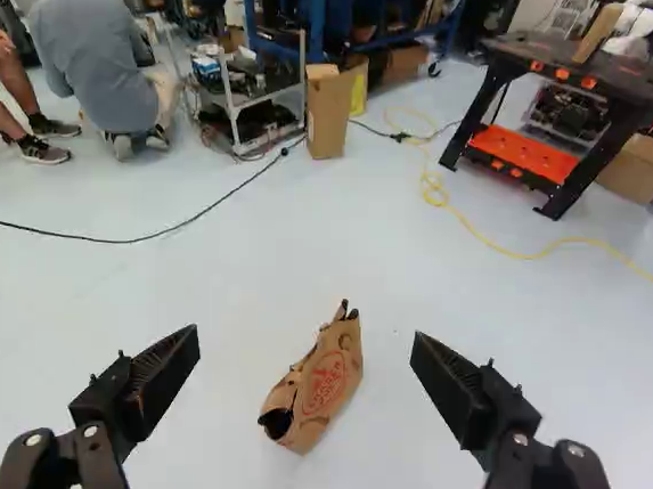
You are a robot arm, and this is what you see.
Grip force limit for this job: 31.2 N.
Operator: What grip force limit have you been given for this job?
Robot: The grip force limit is 31.2 N.
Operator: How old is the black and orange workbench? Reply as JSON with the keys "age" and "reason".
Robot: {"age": null, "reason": "The photo does not show how old the workbench is, so I can't tell."}
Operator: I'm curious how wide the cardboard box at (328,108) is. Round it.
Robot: Roughly 0.2m
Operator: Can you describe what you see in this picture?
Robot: A crumpled brown paper item with a red print lies on a pale floor between two black gripper fingers, with people, carts, boxes, cords and a black and orange workbench in the background.
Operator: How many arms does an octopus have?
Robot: An octopus has eight arms.
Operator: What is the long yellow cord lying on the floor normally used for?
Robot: A cord like that is normally used to carry electrical power to tools or equipment away from an outlet.
